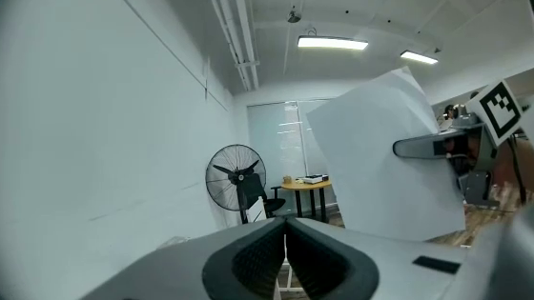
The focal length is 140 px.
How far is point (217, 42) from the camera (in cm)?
213.0
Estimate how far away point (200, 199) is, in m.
1.199
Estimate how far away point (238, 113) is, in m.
2.975
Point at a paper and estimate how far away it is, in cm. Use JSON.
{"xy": [389, 195], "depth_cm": 19.3}
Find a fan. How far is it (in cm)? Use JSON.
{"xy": [236, 163], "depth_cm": 169.8}
